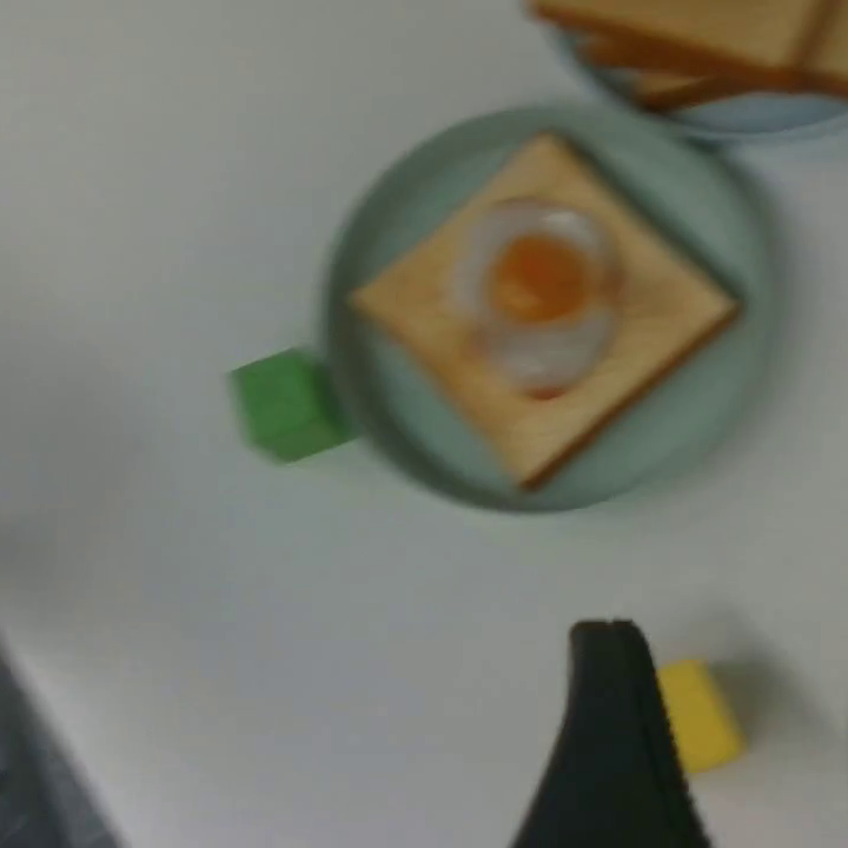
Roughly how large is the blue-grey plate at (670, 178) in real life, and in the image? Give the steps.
True size ≈ 19.0 cm
Edges: (325, 308), (779, 308)
Size in the image = 779 − 325 = 454 px
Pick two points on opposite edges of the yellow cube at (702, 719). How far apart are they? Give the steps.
True size ≈ 3.6 cm
Edges: (686, 660), (716, 767)
Size in the image = √((716 − 686)² + (767 − 660)²) = 111 px
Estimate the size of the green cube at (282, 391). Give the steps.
True size ≈ 4.5 cm
Edges: (269, 357), (307, 456)
Size in the image = √((307 − 269)² + (456 − 357)²) = 106 px
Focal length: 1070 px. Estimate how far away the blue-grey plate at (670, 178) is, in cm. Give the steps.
Distance from the camera = focal length × true size ÷ size in the image = 1070 × 19.0 ÷ 454 = 44.8 cm
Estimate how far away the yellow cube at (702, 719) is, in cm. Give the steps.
Distance from the camera = focal length × true size ÷ size in the image = 1070 × 3.6 ÷ 111 = 34.7 cm
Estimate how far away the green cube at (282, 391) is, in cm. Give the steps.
Distance from the camera = focal length × true size ÷ size in the image = 1070 × 4.5 ÷ 106 = 45.4 cm
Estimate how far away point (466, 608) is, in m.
0.43
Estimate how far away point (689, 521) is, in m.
0.42
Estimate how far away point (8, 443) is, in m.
0.53
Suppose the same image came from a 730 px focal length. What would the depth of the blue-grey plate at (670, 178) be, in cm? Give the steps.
Distance from the camera = focal length × true size ÷ size in the image = 730 × 19.0 ÷ 454 = 30.6 cm
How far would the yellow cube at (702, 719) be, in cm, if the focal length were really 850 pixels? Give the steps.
Distance from the camera = focal length × true size ÷ size in the image = 850 × 3.6 ÷ 111 = 27.6 cm
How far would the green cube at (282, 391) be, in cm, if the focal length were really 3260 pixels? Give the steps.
Distance from the camera = focal length × true size ÷ size in the image = 3260 × 4.5 ÷ 106 = 138.4 cm
